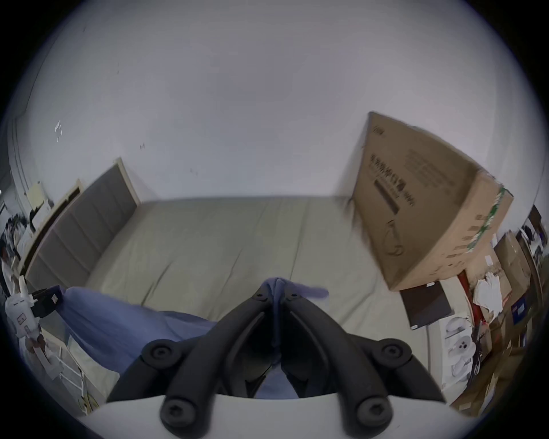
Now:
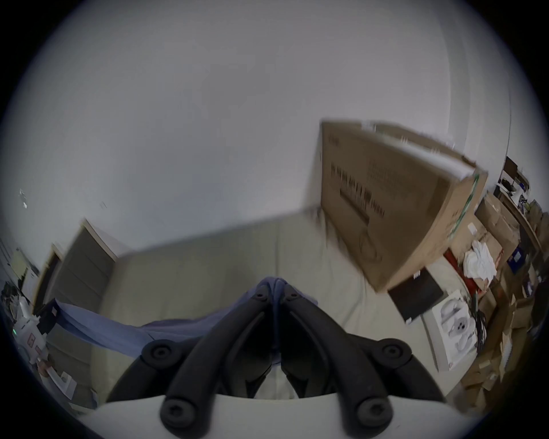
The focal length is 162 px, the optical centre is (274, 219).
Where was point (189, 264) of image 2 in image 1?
[212, 217]
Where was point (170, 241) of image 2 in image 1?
[199, 196]
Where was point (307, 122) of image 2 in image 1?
[356, 113]
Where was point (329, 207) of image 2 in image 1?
[361, 198]
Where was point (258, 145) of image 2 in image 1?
[307, 122]
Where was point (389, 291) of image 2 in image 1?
[402, 291]
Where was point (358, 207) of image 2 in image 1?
[389, 198]
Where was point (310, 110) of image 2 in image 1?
[360, 103]
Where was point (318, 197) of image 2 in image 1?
[352, 187]
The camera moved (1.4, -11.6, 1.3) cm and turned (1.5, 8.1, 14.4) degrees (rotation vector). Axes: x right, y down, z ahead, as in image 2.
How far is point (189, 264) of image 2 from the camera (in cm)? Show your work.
Same point in image 1: (212, 217)
Lens distortion: too large to triangulate
Depth ≈ 69.0 cm
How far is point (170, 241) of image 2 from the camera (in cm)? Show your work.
Same point in image 1: (199, 196)
Lens distortion: too large to triangulate
Depth ≈ 82.4 cm
